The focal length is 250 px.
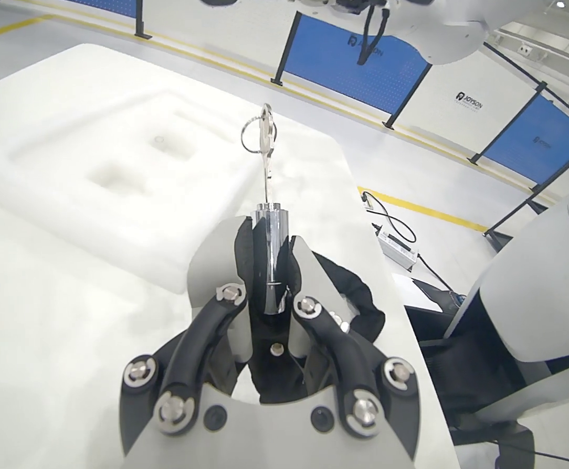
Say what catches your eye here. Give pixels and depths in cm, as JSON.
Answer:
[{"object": "white foam tray", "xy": [81, 191], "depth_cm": 20.0}, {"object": "silver key", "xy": [267, 141], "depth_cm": 13.2}, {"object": "chrome lock cylinder", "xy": [270, 260], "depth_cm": 11.3}]

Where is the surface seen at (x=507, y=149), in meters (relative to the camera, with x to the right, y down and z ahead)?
(3.006, -1.145, 3.391)

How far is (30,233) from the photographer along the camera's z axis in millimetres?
193

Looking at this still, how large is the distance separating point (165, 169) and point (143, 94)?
0.571 feet

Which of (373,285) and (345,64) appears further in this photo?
(345,64)

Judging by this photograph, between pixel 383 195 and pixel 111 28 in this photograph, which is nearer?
pixel 383 195

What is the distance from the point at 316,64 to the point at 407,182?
1.623m

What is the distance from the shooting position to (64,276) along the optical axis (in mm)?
183

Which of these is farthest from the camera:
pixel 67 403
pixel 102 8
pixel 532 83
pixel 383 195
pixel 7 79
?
pixel 532 83

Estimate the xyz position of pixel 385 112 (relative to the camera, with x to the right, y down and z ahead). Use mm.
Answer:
(1208, -1472, 3075)

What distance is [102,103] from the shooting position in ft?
0.969

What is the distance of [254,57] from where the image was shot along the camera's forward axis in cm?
267.6

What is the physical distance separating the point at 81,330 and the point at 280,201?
0.277m

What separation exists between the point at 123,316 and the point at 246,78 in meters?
2.986

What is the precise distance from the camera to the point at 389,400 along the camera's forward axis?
65 millimetres

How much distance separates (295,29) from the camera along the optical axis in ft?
8.126

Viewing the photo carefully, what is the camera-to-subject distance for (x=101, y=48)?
0.476 m

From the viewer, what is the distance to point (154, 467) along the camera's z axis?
0.046 m
